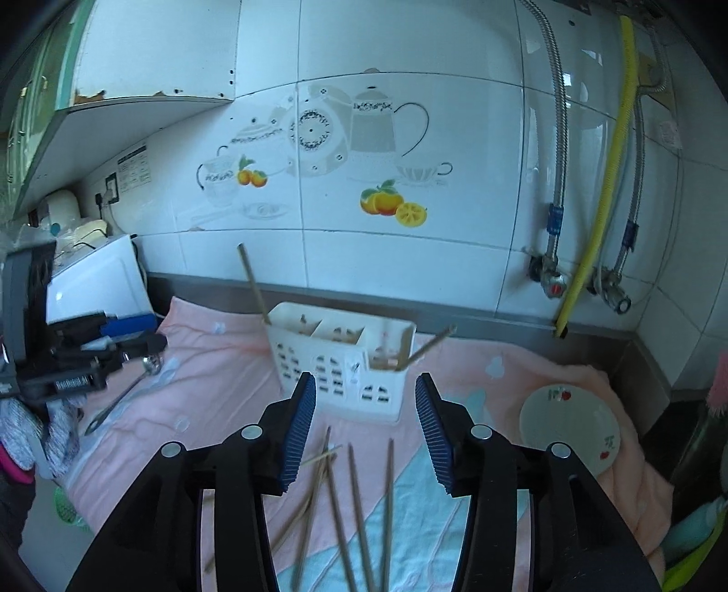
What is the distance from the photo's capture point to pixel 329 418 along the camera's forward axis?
0.389m

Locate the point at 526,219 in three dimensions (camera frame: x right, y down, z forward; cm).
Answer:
(23.5, -13.0, 34.0)

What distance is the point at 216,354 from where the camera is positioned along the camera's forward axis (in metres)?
0.492

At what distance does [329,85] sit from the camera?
30.8 centimetres

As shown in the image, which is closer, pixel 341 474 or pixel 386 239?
pixel 341 474

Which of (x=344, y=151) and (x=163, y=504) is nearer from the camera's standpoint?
(x=163, y=504)

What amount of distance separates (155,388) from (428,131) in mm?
626

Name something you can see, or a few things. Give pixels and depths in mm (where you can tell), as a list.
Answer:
- white caddy (340, 359): 332 mm
- metal spoon (125, 394)
- pink towel (219, 359): 484 mm
- small plate (568, 426): 324 mm

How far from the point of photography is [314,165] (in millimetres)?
381

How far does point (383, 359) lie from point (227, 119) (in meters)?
0.475

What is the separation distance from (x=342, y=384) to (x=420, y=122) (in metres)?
0.369

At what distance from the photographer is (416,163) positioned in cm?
34.6

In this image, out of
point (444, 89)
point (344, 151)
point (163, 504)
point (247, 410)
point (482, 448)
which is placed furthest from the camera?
point (247, 410)

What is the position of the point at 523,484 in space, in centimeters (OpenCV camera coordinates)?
(4.7, 5.2, 6.1)

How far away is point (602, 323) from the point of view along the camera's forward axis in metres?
0.369

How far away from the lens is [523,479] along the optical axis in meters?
0.061

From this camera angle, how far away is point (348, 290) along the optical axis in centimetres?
48.0

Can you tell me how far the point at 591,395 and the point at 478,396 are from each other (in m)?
0.211
